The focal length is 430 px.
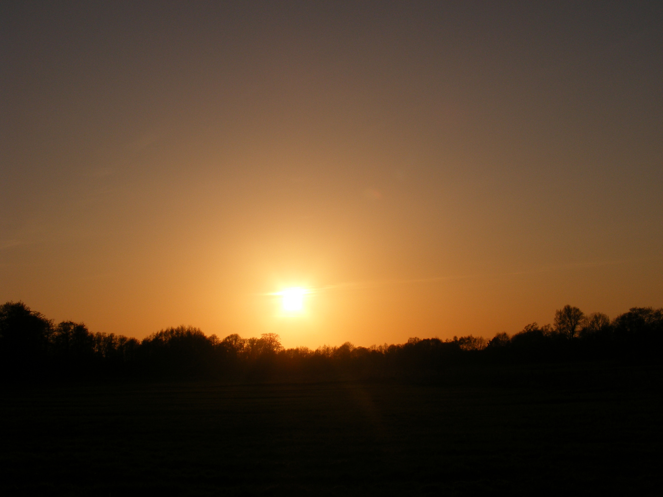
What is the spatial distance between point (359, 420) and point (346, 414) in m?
3.71

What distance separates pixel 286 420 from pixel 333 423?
338cm

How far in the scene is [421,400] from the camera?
39844 millimetres

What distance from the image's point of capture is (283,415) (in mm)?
29625

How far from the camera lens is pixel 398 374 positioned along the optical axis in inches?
3127

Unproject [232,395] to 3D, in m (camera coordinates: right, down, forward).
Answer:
(-11.54, 17.19, 50.50)

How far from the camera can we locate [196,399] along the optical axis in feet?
144

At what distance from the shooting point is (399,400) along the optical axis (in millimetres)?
40531

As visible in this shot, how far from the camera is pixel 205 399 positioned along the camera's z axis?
44.6 meters

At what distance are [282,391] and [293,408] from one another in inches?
972

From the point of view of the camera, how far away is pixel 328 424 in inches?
995

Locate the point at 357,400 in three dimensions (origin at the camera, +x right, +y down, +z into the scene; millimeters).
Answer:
(2532, 14554, 41344)

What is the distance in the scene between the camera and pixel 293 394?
168 feet

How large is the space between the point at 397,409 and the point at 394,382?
4126 centimetres

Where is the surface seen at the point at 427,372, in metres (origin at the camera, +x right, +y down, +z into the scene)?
(17.10, 22.21, 77.38)

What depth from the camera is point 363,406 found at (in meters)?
35.6
